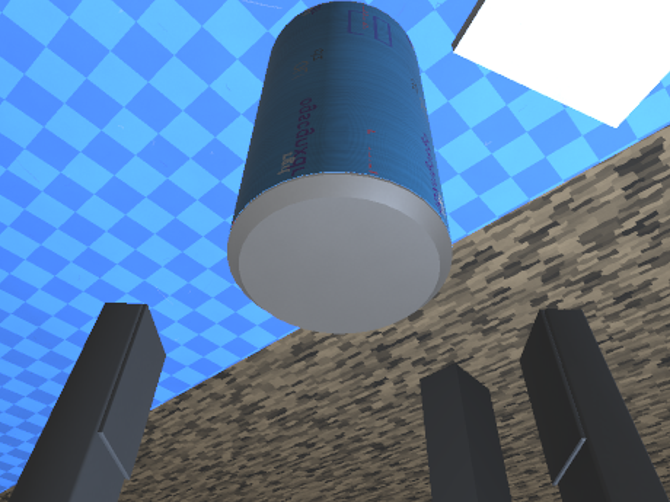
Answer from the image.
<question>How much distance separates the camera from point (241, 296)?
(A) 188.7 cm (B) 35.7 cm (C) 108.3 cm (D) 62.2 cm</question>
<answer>B</answer>
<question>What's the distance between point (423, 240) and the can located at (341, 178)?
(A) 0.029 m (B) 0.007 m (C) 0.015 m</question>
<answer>A</answer>
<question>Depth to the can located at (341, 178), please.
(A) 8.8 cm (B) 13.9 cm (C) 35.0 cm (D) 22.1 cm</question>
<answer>B</answer>
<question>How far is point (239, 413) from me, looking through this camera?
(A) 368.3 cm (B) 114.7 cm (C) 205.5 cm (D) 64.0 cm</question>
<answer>C</answer>
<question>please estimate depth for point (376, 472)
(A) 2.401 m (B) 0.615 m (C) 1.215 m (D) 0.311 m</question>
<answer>A</answer>
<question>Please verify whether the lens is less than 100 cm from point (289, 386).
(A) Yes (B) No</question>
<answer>B</answer>
